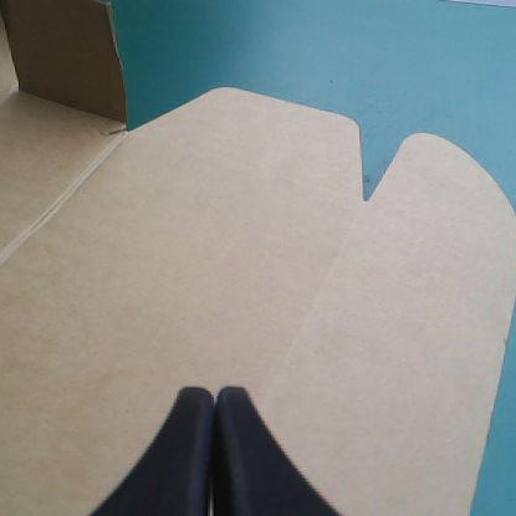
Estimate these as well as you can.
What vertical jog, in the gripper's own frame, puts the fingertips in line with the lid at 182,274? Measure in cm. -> Move the gripper 6.1cm down.
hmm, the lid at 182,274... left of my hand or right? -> Left for the lid at 182,274.
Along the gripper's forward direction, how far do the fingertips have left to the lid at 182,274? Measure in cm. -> About 24.3cm along the axis.
